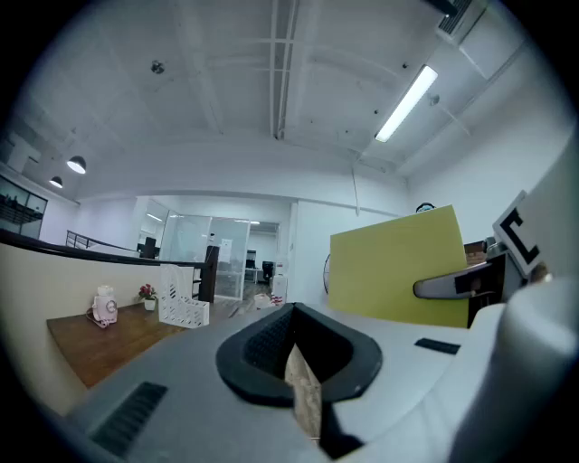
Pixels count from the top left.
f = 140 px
Find the depth of point (331, 212).
7.1 ft
camera to point (182, 306) distance pls
1.8 ft
Is point (277, 145) set back farther from the camera than point (194, 217)?
no
How far is point (335, 214) from me, looking through this camera?
7.1 ft
What distance is point (290, 206) from the camera at?
13.4 ft
Need depth of point (268, 271) from the camera.
14.4 ft
From point (335, 214), how far is point (290, 206)?
6.9 ft
